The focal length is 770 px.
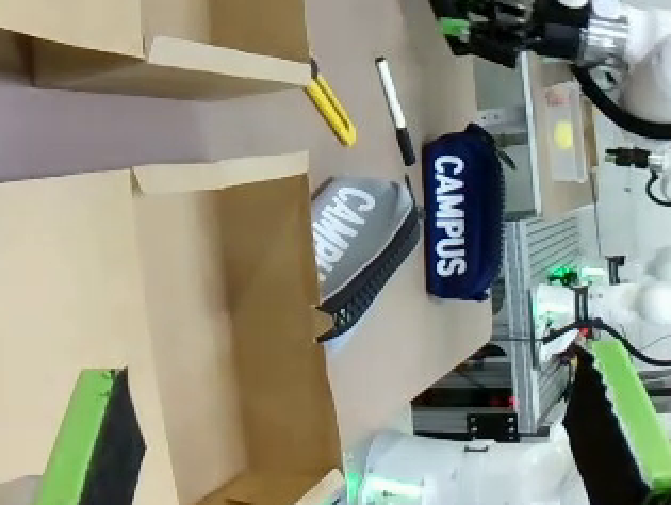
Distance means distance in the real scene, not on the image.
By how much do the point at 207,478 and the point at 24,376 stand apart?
26.5 cm

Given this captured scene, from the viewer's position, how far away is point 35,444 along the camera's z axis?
31.0 cm

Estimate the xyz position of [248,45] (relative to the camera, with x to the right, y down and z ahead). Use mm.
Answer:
(-64, -151, 552)

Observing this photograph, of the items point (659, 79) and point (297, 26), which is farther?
point (659, 79)

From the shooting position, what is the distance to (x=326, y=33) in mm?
740

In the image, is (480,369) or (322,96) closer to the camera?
(322,96)

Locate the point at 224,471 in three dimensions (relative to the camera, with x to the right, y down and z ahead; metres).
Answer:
(-0.082, 0.166, 0.564)

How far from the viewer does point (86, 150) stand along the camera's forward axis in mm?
451

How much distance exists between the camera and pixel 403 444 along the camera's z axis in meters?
1.095

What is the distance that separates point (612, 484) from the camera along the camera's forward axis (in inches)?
4.77

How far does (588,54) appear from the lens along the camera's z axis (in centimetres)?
87.5

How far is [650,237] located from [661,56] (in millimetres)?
2465

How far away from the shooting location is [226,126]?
587 millimetres

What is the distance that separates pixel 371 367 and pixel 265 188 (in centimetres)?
31.2

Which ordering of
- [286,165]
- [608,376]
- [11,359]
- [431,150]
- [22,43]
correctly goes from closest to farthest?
1. [608,376]
2. [11,359]
3. [22,43]
4. [286,165]
5. [431,150]

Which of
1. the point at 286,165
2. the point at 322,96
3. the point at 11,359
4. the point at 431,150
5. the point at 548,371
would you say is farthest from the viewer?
the point at 548,371

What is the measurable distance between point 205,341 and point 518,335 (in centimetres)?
169.5

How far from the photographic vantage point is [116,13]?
0.350 metres

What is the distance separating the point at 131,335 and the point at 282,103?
34.3 cm

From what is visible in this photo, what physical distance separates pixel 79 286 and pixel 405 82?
652 mm

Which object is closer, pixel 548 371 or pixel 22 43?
pixel 22 43

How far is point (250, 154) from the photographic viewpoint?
24.18 inches

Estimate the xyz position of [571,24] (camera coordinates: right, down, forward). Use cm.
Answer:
(28.2, -26.5, 85.7)
